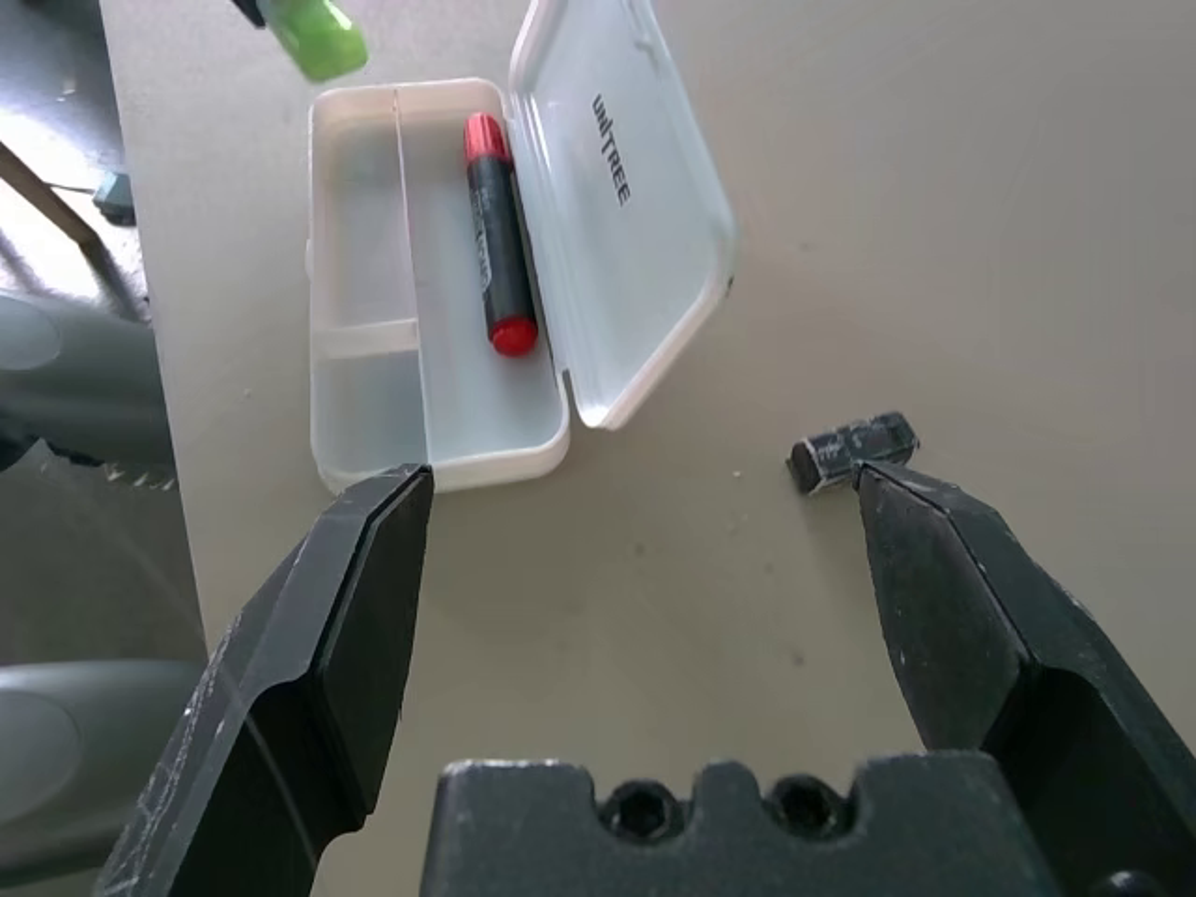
**Tell me which of the marker near (512, 331) and the red cap near (483, 131) is more distant from the lens.**
The red cap lies farther out.

**Check whether the width of the marker near (512, 331) is under 0.3 inches. Write 1 for yes and 0 for no.**
0

